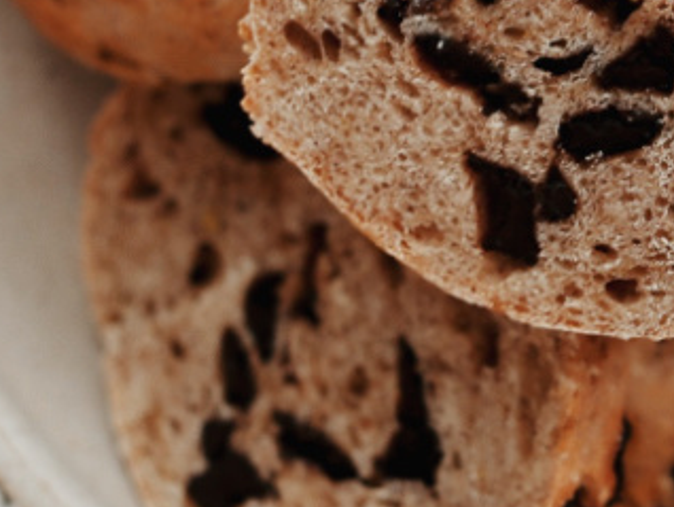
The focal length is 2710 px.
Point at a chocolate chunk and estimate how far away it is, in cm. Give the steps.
Location: (410, 427)
Endpoints: (405, 336), (412, 480)
Span in the image = √((412 - 405)² + (480 - 336)²) = 144 px
Physical span ≈ 2.0 cm
Depth = focal length · physical span / span in the image = 2710 · 2.0 / 144 = 37.6 cm
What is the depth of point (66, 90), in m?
0.415
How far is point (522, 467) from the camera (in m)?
0.360
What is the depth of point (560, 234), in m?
0.329
